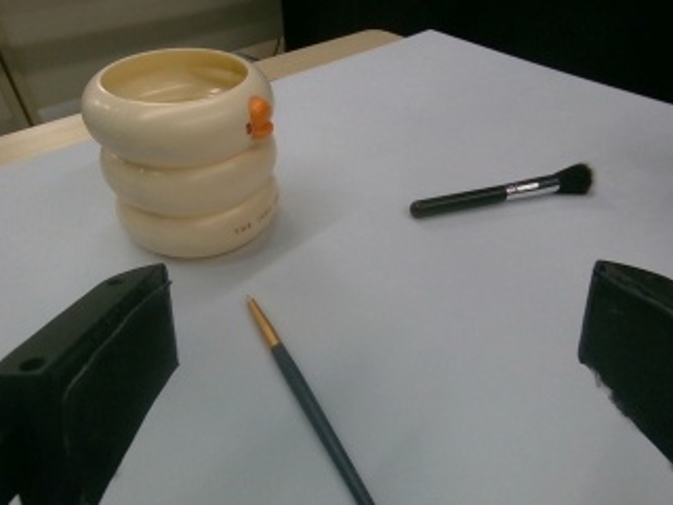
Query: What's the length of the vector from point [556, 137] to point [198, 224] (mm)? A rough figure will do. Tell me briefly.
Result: The distance separating point [556, 137] and point [198, 224] is roughly 331 mm.
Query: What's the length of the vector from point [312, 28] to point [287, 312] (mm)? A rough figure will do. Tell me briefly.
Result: The distance separating point [312, 28] and point [287, 312] is roughly 1394 mm.
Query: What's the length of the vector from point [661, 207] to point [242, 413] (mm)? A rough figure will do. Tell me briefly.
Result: The distance separating point [661, 207] and point [242, 413] is roughly 335 mm.
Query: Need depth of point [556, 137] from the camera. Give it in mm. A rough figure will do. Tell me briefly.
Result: Point [556, 137] appears at a camera distance of 415 mm.
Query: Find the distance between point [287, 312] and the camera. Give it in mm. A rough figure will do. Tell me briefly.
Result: Point [287, 312] sits 254 mm from the camera.
